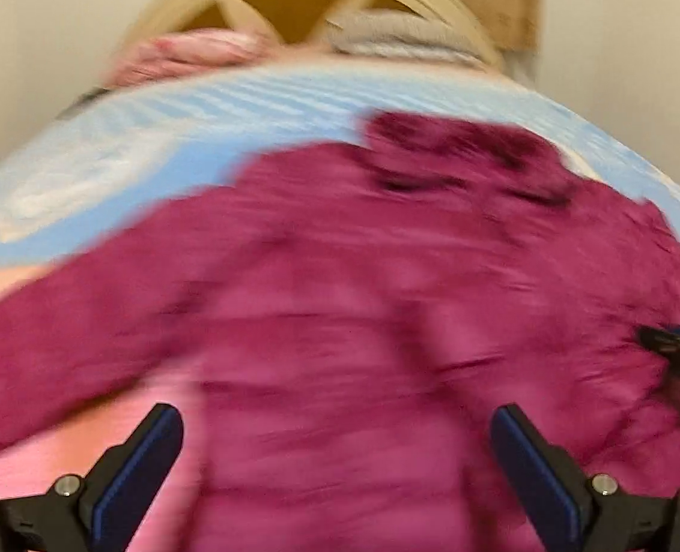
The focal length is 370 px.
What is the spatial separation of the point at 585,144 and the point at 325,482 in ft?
2.473

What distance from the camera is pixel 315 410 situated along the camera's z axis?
154 mm

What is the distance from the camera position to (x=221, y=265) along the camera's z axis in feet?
0.718

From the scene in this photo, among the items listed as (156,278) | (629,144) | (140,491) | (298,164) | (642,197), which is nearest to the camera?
(140,491)

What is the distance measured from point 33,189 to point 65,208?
0.161 m

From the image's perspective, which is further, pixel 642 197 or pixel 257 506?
pixel 642 197

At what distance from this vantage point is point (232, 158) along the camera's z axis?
16.57 inches

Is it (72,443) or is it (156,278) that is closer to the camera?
(72,443)

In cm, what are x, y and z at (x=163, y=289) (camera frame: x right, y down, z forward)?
(-10.6, 0.7, 20.5)

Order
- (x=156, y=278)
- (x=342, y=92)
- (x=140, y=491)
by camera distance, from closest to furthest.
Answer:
(x=140, y=491)
(x=156, y=278)
(x=342, y=92)

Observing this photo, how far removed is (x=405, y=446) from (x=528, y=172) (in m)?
0.318

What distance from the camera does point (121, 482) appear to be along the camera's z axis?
0.063 m

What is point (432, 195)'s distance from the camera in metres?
0.307

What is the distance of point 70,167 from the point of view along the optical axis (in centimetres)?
45.1

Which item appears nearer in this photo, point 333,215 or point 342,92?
point 333,215

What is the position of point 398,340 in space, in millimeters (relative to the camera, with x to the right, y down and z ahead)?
(30, 32, 183)

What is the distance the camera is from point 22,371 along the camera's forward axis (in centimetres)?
16.5

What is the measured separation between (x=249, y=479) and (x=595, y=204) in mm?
414

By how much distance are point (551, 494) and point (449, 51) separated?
4.983 ft

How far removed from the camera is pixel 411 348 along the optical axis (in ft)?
0.589

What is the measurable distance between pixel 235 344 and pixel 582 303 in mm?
220

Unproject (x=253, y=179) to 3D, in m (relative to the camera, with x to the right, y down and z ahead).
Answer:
(-0.072, -0.081, 0.297)

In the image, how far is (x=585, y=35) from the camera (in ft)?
4.318
